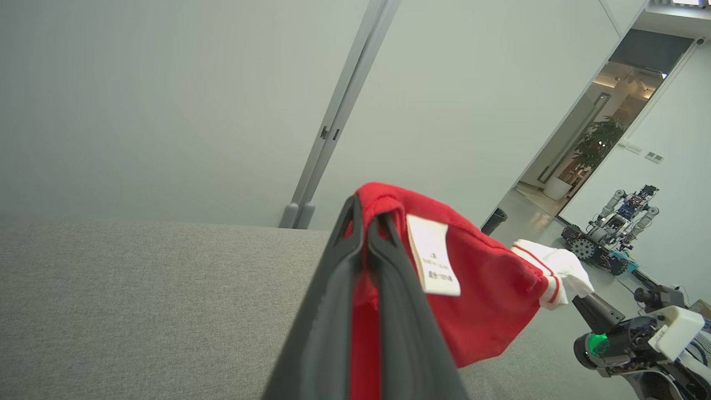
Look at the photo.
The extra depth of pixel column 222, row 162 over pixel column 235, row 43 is 11.6 centimeters.
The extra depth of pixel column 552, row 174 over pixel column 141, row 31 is 347.5 centimeters.
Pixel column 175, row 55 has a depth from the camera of 50.8 centimeters.
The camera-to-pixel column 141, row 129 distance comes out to 54.9 centimeters.
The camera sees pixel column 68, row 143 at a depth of 50.7 centimeters.
